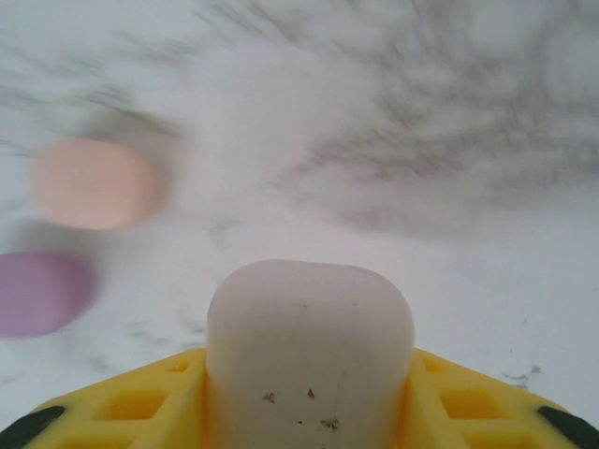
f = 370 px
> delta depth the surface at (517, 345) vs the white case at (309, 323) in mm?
91 mm more distance.
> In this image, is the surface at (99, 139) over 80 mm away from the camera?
yes
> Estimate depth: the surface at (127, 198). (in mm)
The camera is 161 mm from the surface at (127, 198).
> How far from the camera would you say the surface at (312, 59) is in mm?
Depth: 171 mm.
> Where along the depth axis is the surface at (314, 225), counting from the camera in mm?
Looks like 173 mm.
